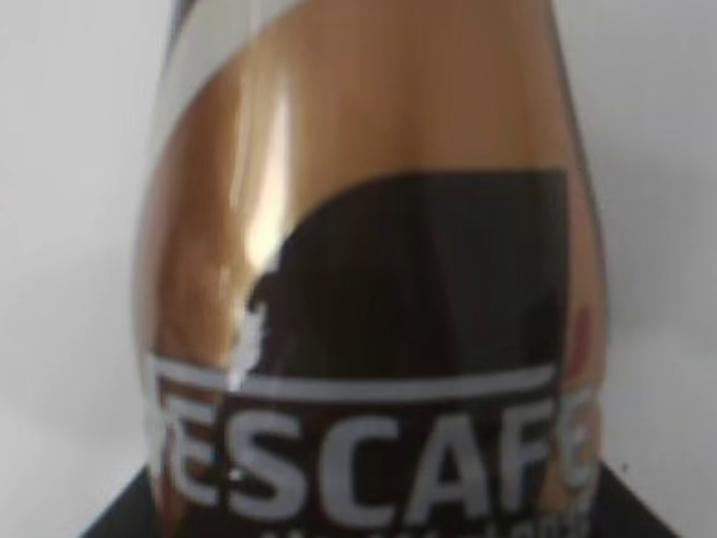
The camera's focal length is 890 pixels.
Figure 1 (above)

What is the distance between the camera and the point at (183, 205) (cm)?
8.7 cm

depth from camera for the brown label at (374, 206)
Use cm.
8.1 cm

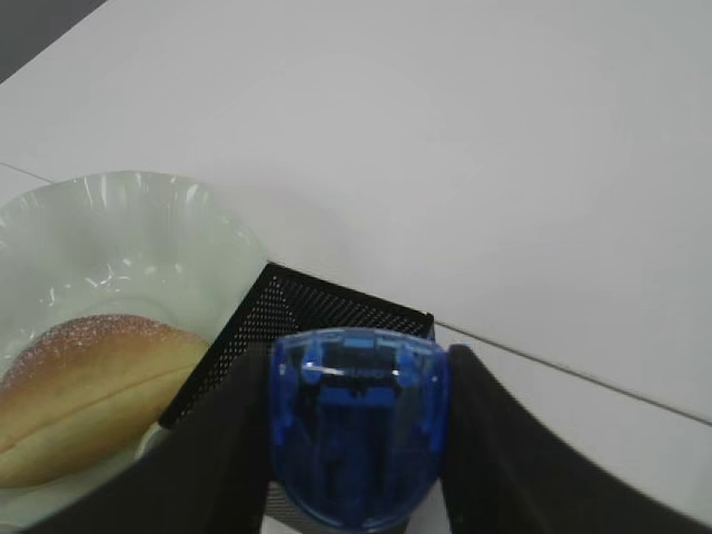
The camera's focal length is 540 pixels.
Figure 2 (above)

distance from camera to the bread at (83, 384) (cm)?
25.7 cm

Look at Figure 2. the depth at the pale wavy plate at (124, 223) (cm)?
36.0 cm

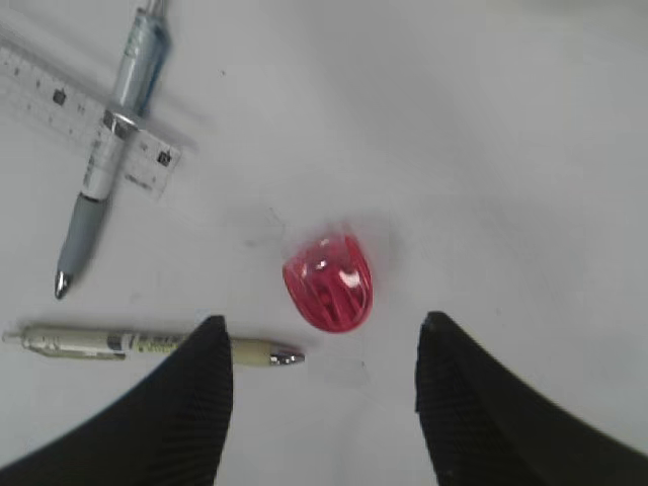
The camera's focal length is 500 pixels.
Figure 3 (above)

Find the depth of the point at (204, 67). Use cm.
21.9 cm

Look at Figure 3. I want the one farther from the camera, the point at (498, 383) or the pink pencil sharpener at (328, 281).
the pink pencil sharpener at (328, 281)

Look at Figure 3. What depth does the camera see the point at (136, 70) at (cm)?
21.1 cm

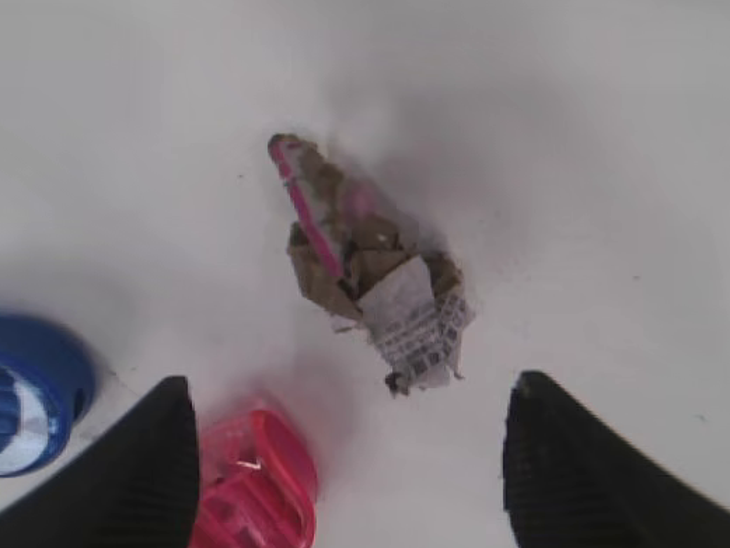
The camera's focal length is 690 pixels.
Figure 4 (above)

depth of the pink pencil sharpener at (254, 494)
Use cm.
17.5 cm

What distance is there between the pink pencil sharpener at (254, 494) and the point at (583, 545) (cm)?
10.5 cm

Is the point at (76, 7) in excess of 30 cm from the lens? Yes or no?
no

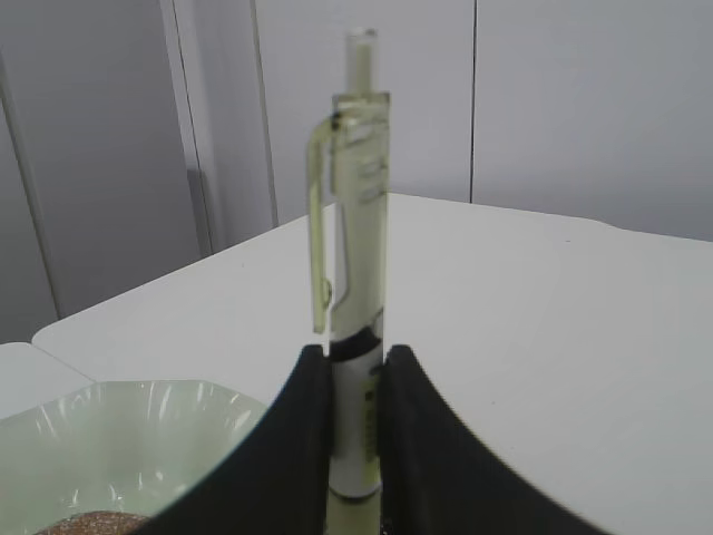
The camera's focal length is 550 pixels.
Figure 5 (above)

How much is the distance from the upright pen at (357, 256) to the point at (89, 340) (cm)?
53.5 cm

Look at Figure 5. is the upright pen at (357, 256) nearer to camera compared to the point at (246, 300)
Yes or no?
yes

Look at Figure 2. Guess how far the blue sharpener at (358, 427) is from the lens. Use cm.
10.5 cm

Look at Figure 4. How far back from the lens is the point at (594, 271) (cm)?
17.1 cm

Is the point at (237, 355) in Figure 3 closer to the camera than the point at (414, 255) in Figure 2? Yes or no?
yes

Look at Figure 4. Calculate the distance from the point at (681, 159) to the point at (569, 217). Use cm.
2.8 cm

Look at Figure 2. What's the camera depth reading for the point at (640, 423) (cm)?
26.1 cm

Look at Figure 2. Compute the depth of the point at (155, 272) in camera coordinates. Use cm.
36.6 cm

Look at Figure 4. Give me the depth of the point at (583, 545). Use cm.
8.9 cm

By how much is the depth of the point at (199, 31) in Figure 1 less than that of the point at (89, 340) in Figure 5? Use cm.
47.0 cm

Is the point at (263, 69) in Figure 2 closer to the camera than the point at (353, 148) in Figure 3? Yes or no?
no

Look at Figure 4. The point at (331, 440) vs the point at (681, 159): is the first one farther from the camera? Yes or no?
yes

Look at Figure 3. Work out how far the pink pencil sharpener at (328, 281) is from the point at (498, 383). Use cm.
14.2 cm

